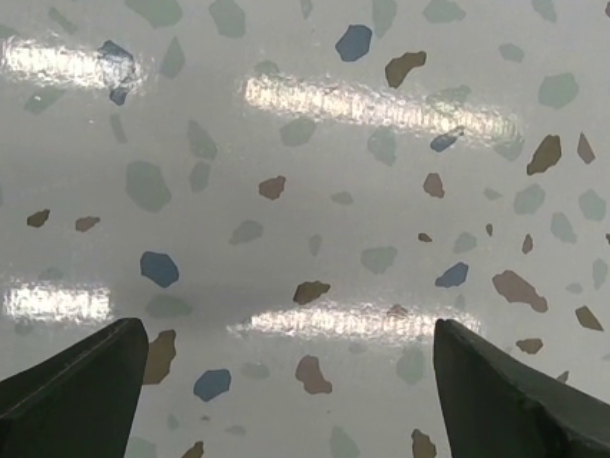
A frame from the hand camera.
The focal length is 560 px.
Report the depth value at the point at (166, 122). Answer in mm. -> 206
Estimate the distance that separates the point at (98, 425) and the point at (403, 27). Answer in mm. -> 177
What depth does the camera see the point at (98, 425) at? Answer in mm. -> 114
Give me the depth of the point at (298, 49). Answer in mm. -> 212
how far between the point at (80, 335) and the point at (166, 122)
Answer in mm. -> 86
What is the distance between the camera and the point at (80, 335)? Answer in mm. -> 210
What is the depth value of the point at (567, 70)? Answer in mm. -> 233
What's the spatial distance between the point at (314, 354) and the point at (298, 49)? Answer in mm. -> 120
